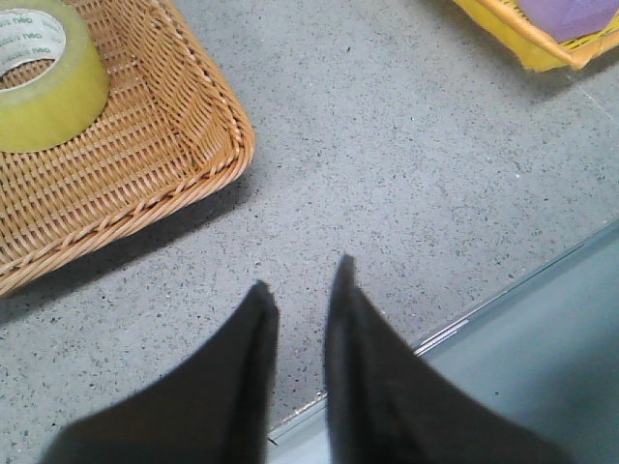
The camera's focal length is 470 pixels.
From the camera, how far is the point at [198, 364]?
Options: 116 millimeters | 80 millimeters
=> 80 millimeters
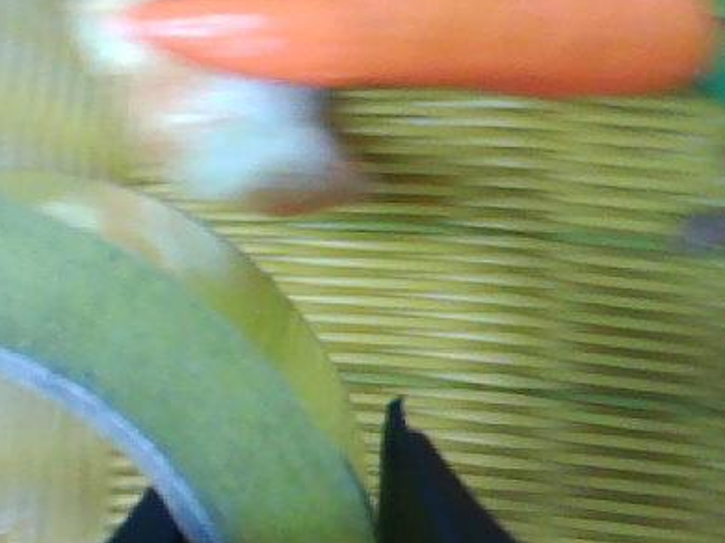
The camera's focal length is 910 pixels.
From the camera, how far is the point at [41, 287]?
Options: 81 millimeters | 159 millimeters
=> 81 millimeters
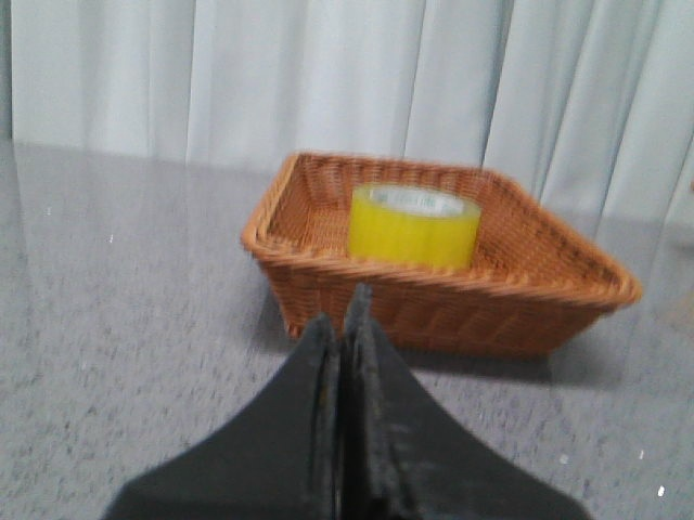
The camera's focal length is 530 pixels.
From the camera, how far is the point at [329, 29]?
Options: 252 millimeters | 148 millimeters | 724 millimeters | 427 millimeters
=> 724 millimeters
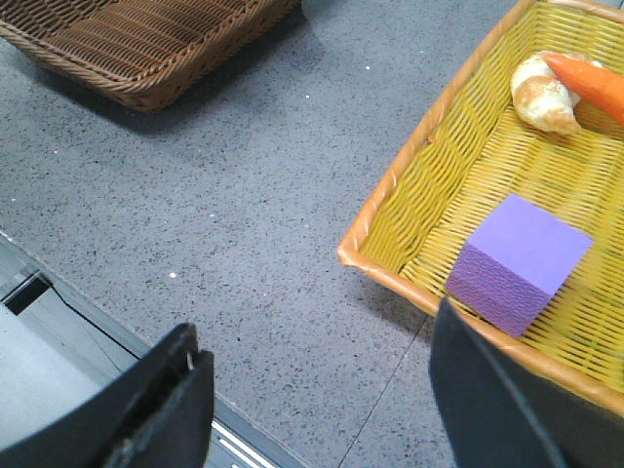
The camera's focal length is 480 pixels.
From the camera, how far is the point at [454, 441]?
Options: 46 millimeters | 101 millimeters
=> 101 millimeters
